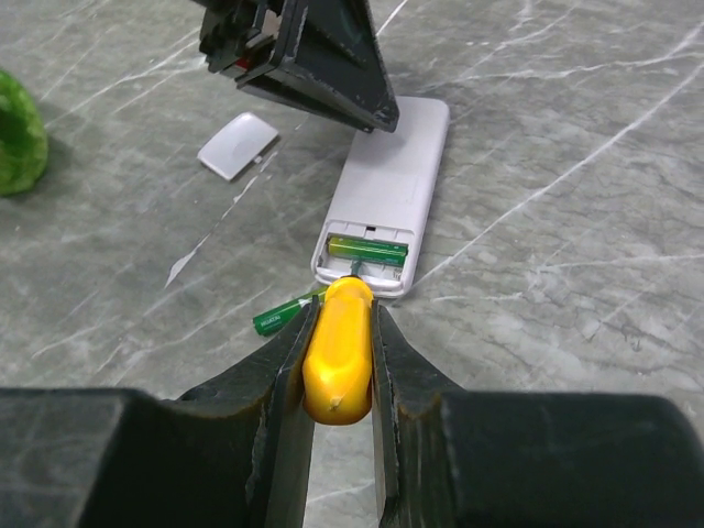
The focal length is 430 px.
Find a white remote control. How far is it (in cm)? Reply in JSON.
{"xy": [391, 176], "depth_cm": 24.6}
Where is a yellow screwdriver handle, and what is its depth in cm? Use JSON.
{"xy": [339, 363], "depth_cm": 10.4}
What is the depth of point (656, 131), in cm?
26.0
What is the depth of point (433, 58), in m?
0.31
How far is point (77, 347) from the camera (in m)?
0.24
